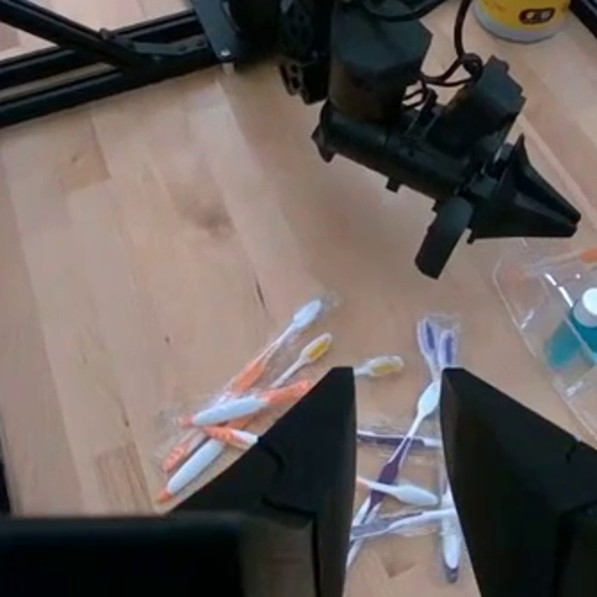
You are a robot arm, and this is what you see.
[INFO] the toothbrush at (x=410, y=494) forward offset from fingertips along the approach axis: 0.25 m.
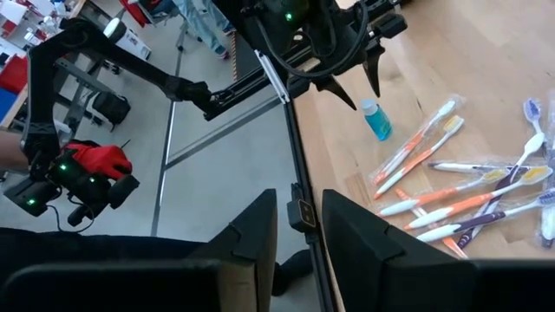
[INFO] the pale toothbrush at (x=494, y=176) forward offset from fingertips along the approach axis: 0.23 m.
